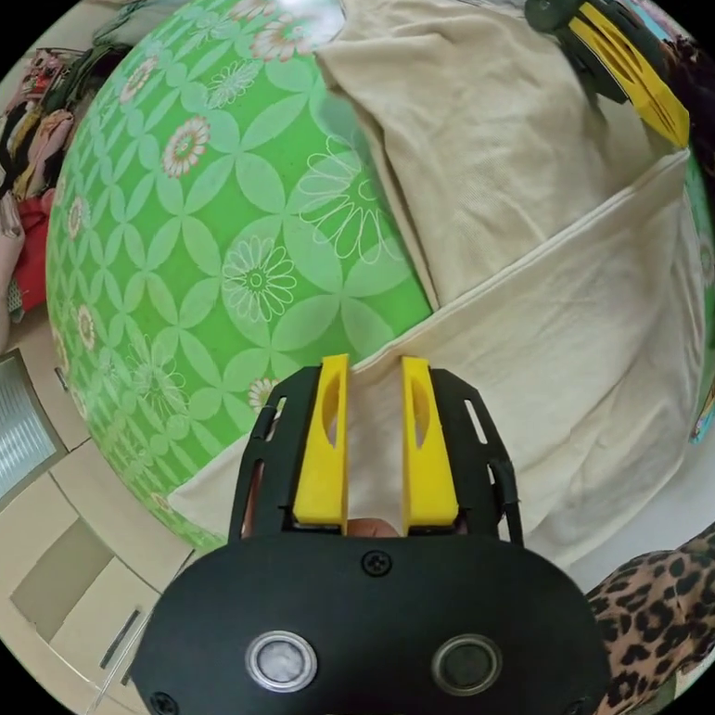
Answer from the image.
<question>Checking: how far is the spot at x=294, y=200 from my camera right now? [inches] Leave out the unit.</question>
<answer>7.6</answer>
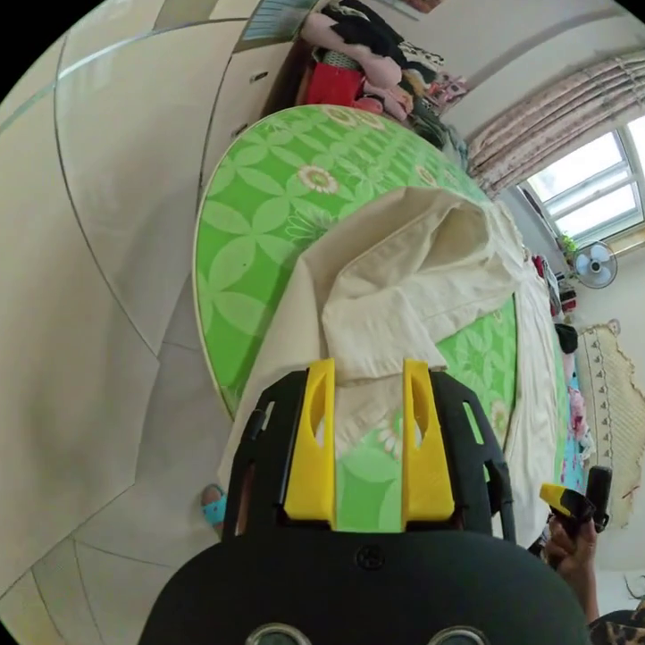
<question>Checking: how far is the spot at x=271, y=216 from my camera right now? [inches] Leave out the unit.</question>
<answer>11.3</answer>
